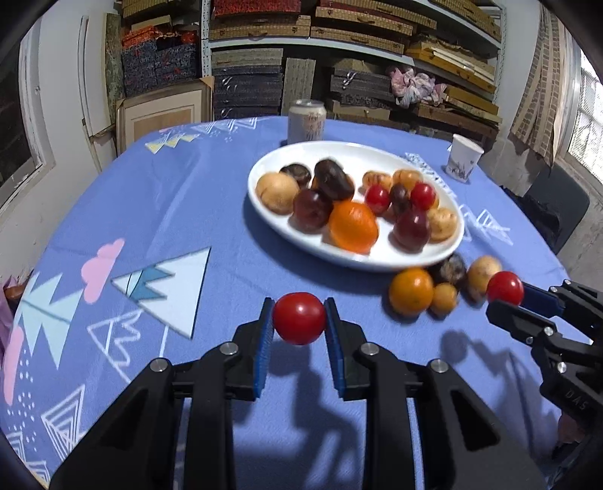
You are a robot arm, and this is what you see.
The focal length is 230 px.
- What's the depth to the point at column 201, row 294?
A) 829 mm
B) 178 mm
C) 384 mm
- B
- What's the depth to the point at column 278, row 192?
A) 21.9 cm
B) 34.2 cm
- A
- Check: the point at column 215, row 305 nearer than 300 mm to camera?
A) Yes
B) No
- A
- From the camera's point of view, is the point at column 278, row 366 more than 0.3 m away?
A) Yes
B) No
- B
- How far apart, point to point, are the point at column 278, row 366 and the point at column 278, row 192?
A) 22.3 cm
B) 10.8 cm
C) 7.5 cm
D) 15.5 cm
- D
